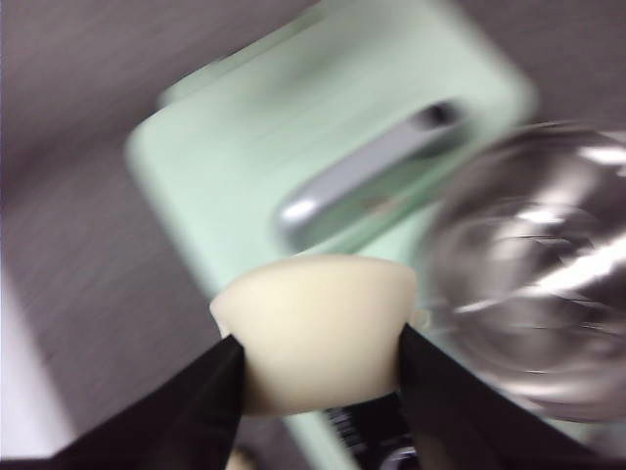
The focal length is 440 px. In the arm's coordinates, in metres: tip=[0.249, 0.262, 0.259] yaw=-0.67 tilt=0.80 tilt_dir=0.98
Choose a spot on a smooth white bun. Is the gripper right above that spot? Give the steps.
Smooth white bun: pixel (313, 328)
Going straight down, the gripper lands at: (324, 339)
Error right in the image ≈ -0.001 m
Error up in the image ≈ -0.002 m
Image right, in the arm's axes = (cos(yaw), sin(yaw)) = (cos(-0.67), sin(-0.67)) = (0.784, -0.621)
Image up, in the arm's axes = (-sin(yaw), cos(yaw)) = (0.621, 0.784)
Move = error right × image right + error up × image up = -0.001 × (0.784, -0.621) + (-0.002) × (0.621, 0.784) = (-0.002, -0.001) m
Goal = tip + move = (0.249, 0.262) + (-0.002, -0.001) = (0.247, 0.261) m
Length of the move = √((-0.002)² + (-0.001)²) = 0.002 m
Lined up (within 0.02 m)? 0.002 < 0.02, so yes
